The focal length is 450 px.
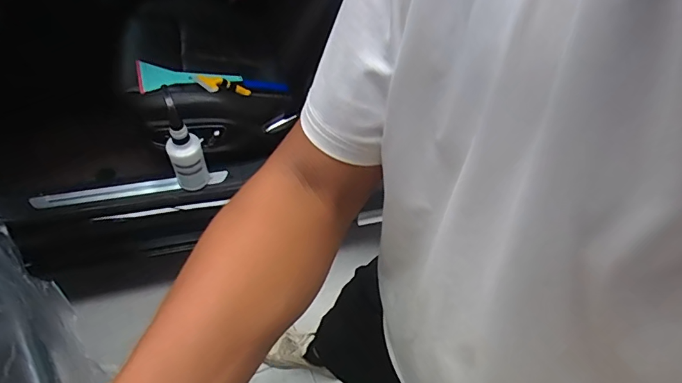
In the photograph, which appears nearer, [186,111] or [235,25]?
[186,111]

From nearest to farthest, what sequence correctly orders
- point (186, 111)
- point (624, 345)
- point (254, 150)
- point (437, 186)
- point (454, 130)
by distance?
point (624, 345) → point (454, 130) → point (437, 186) → point (186, 111) → point (254, 150)

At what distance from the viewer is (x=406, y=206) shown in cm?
32.9

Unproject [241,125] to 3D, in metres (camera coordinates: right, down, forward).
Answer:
(-0.275, -0.183, 1.259)

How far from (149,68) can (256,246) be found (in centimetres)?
104.0

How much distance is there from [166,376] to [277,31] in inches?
55.19

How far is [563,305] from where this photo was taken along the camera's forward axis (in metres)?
0.222

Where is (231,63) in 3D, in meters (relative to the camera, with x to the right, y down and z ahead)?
(-0.325, -0.381, 1.348)

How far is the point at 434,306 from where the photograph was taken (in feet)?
0.960

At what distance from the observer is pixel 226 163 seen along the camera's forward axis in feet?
4.201

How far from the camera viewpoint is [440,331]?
295mm

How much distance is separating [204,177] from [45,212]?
16.04 inches

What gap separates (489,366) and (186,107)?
1068 mm

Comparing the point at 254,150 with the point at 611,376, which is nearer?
the point at 611,376

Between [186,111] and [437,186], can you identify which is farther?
[186,111]

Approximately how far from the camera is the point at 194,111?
1178 mm

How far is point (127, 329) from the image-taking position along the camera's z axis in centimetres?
141.9

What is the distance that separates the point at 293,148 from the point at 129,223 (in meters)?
1.083

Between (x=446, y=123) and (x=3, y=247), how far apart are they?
88.6cm

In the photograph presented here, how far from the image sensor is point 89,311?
53.18 inches

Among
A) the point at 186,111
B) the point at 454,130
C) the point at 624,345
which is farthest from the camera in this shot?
the point at 186,111

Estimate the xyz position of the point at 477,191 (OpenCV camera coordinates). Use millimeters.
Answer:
(72, 0, 239)

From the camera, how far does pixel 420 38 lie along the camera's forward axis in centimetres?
24.6
